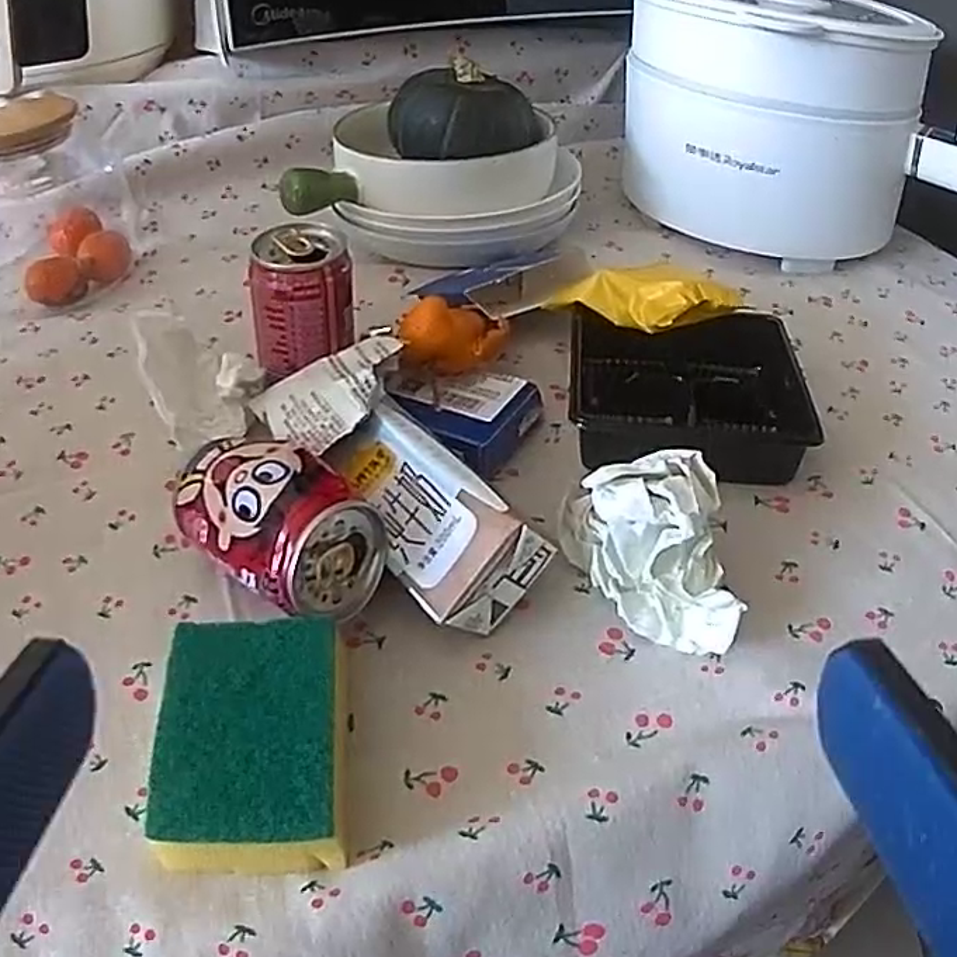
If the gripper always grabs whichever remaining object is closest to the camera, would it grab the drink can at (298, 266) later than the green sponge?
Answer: yes
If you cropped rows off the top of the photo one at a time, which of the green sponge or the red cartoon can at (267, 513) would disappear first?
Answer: the red cartoon can
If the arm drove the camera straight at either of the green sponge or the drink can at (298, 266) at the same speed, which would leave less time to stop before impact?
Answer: the green sponge
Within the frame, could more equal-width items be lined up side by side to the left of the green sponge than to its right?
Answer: no
